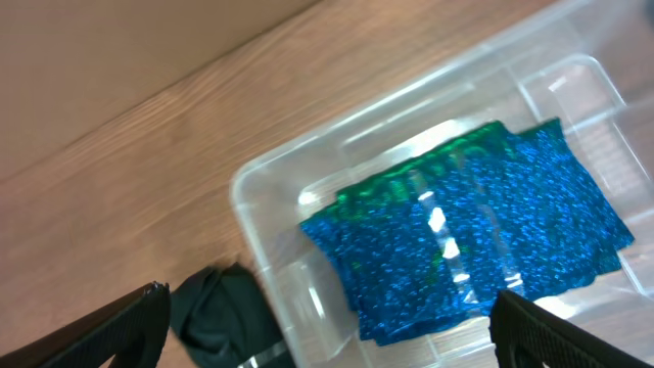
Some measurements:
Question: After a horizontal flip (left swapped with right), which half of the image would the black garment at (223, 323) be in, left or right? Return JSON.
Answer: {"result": "right"}

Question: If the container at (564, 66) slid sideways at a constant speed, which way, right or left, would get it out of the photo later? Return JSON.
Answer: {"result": "left"}

